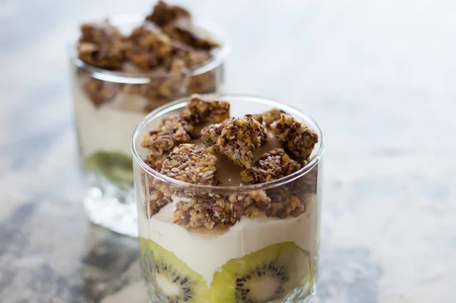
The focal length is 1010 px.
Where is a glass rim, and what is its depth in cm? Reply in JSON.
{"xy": [239, 187], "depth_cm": 38.7}
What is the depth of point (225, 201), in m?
0.39
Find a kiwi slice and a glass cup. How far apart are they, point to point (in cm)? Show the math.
Kiwi slice: pixel (112, 166), depth ≈ 52.1 cm
Glass cup: pixel (119, 120), depth ≈ 50.8 cm
Difference in the image plane ≈ 2.4 cm
Depth difference = 52.1 − 50.8 = 1.3 cm
Straight-line distance = √(difference in the image plane² + depth difference²) = √(2.4² + 1.3²) = 2.7 cm
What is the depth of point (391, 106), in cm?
65.3
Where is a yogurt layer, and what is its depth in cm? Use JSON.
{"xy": [228, 239], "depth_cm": 39.5}
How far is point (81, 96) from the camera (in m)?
0.52
